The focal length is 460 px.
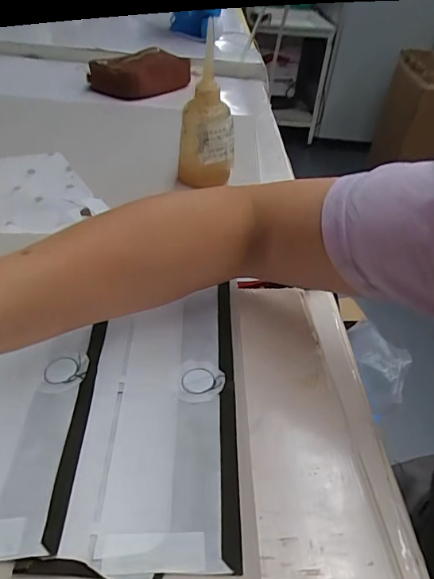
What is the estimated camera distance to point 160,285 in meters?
0.304

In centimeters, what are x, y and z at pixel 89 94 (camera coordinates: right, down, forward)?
(-23.3, -35.7, 83.9)

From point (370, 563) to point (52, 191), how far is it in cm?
47.3

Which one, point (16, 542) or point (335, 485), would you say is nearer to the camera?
point (16, 542)

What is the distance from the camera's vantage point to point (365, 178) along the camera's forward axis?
0.943 feet

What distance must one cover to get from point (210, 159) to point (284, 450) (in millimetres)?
365

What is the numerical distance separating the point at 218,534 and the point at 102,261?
162 mm

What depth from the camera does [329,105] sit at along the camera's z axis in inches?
102.31

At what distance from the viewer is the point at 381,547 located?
0.773 feet

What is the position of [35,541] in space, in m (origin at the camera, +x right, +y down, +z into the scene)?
(-0.089, 0.123, 0.225)

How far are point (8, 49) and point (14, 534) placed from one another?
0.926 meters

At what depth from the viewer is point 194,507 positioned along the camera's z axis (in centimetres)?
24.6

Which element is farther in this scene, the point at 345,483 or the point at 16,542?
the point at 345,483

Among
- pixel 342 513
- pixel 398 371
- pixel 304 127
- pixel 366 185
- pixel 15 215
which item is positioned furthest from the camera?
pixel 304 127

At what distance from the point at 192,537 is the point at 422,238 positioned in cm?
19.9

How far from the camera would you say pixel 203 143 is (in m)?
0.532

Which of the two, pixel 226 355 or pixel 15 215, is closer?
pixel 226 355

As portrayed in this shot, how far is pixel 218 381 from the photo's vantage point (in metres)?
0.309

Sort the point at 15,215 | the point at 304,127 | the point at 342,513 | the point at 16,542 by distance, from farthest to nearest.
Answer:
1. the point at 304,127
2. the point at 15,215
3. the point at 342,513
4. the point at 16,542

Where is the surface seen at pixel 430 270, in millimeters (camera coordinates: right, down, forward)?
(121, -11, 260)

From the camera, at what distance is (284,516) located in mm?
246

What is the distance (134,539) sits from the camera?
232 millimetres

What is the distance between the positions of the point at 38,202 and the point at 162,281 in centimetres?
28.5
